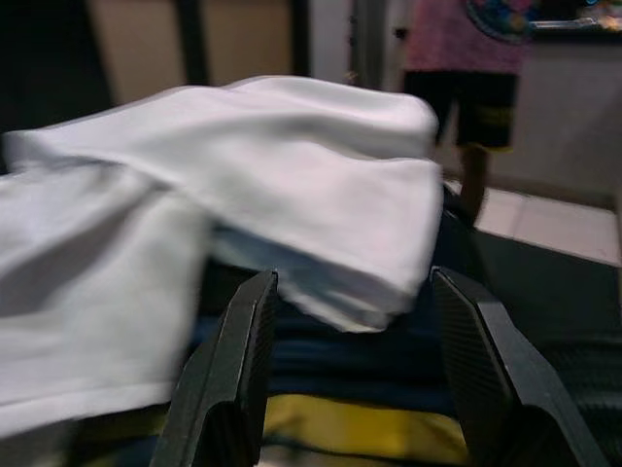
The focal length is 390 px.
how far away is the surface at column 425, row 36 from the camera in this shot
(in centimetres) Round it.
about 101 cm
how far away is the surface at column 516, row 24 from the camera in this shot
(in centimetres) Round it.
about 97 cm
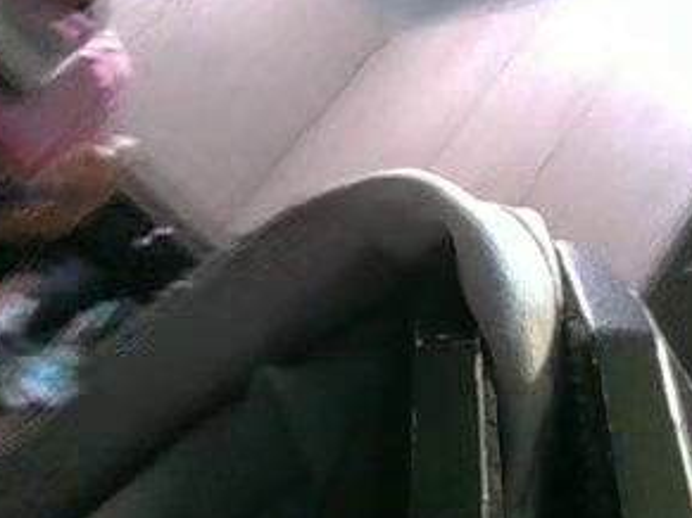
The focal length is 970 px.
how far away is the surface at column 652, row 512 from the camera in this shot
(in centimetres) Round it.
about 7 cm
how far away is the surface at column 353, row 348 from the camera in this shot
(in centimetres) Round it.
about 9 cm
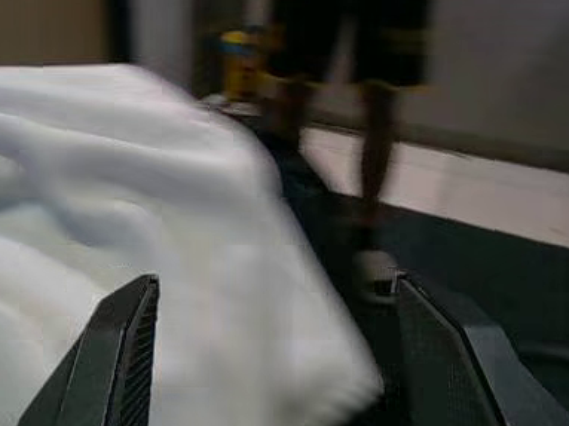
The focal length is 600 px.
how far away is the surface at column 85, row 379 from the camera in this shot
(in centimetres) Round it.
about 7 cm
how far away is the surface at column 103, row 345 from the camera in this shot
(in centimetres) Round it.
about 8 cm
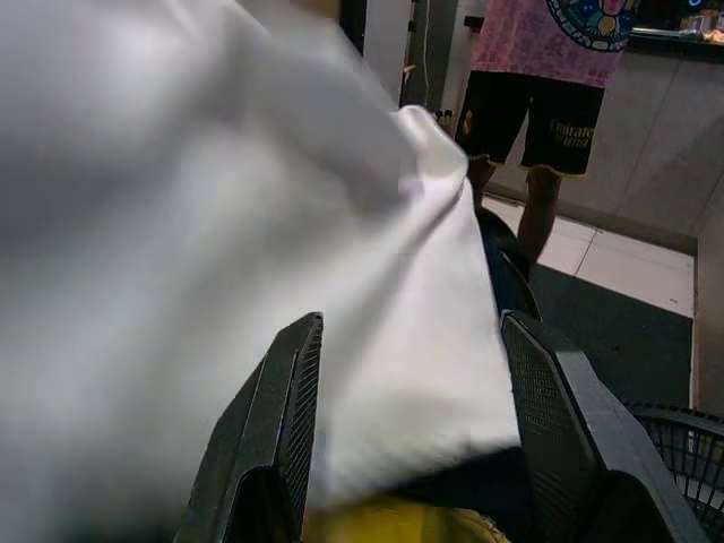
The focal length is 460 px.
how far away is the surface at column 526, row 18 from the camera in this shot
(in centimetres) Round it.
about 97 cm
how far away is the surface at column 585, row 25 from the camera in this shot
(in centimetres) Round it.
about 96 cm
